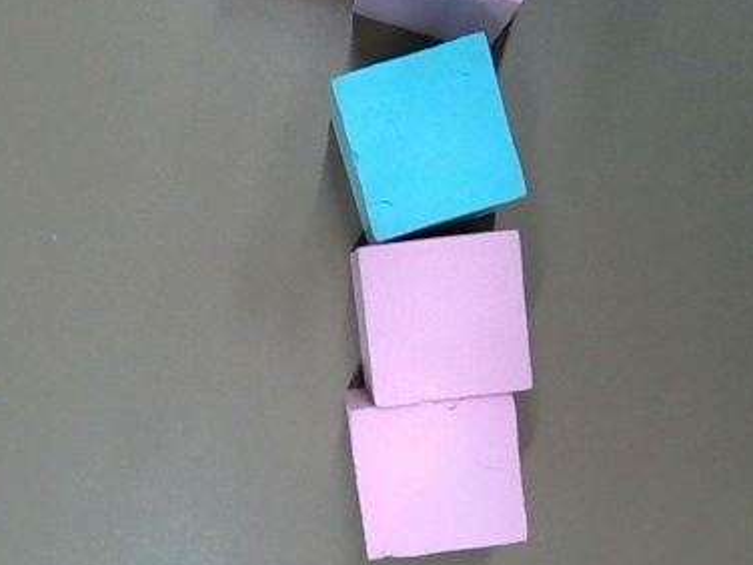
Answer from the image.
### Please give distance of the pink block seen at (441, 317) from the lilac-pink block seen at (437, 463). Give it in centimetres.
5.6

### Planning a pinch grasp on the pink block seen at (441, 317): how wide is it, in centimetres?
6.3

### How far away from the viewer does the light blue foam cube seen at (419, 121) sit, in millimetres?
284

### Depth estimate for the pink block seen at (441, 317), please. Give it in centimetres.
28.9

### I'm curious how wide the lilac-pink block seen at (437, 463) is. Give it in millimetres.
63

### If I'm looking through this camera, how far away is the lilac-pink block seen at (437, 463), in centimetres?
29.9

